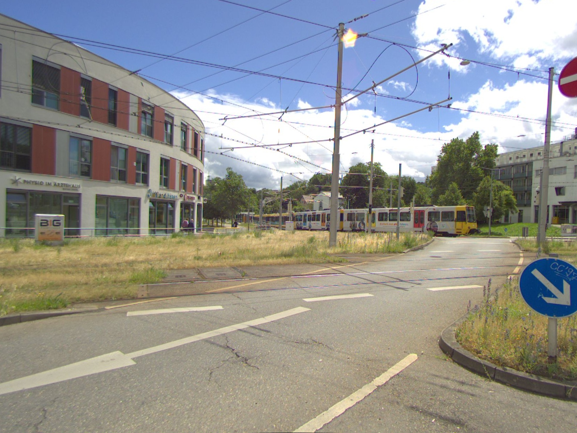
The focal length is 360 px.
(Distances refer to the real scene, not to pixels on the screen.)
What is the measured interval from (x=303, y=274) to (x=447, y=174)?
248ft

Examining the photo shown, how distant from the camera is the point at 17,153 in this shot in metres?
21.7

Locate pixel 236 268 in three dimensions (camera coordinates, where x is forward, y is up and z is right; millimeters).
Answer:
(10024, -1415, -1455)

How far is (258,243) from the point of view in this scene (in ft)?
58.4

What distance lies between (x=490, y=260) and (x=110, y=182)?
83.7 ft

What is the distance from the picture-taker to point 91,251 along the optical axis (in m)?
13.8

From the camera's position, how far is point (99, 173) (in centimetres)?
2626

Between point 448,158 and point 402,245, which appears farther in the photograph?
point 448,158

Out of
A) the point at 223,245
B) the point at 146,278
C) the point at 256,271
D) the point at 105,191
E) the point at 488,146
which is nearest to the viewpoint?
the point at 146,278

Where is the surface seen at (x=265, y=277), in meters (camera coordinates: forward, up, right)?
(8.51, -1.40, -0.54)

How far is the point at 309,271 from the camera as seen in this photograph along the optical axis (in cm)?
966

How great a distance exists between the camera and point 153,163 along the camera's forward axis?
31.5m

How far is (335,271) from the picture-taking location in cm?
996

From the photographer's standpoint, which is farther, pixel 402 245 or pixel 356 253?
pixel 402 245

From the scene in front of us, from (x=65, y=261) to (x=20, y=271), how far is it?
8.15 ft

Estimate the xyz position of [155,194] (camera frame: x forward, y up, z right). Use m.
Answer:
(31.84, 1.87, -11.79)

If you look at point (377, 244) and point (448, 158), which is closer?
point (377, 244)

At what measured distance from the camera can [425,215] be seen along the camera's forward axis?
42011 millimetres

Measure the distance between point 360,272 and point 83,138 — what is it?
23.5 metres

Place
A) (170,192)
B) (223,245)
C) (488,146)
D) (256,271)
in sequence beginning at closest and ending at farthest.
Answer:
1. (256,271)
2. (223,245)
3. (170,192)
4. (488,146)

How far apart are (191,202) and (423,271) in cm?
3428

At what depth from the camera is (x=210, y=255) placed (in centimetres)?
1270

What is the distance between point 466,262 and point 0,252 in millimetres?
16293
